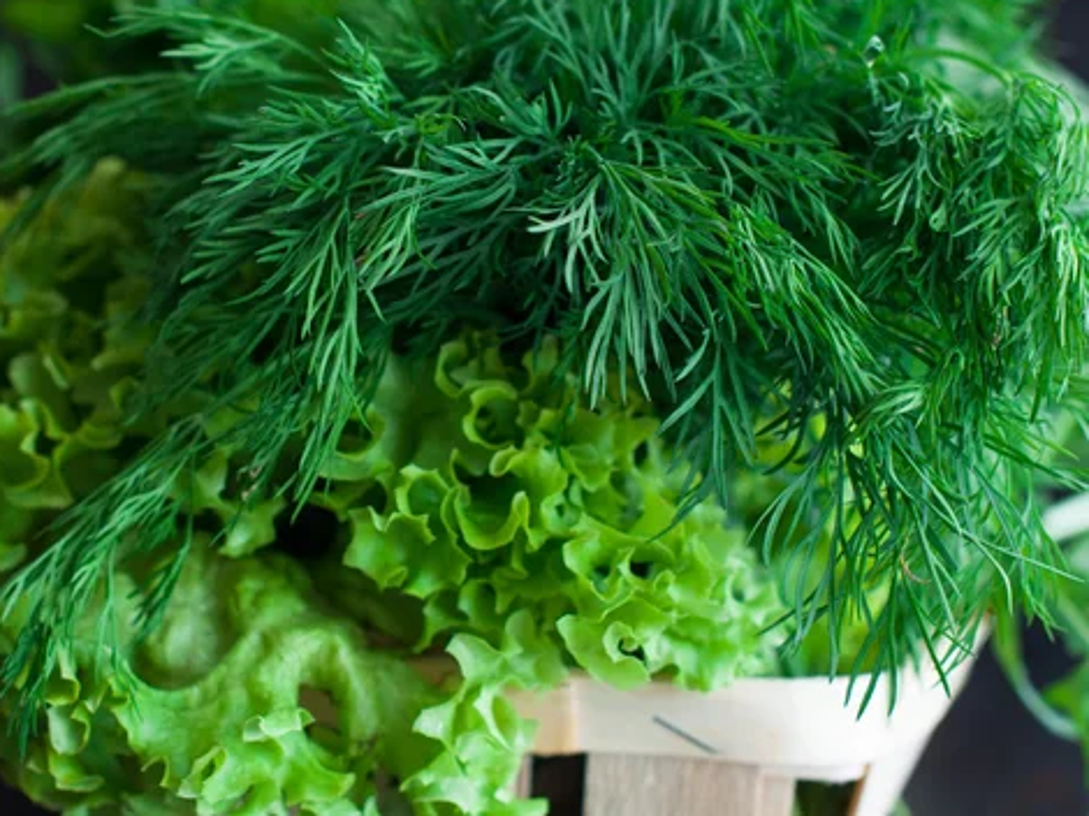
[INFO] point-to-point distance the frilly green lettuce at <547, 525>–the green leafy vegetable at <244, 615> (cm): 7.3
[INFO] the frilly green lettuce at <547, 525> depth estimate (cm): 50.1
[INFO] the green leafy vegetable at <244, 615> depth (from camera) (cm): 51.6
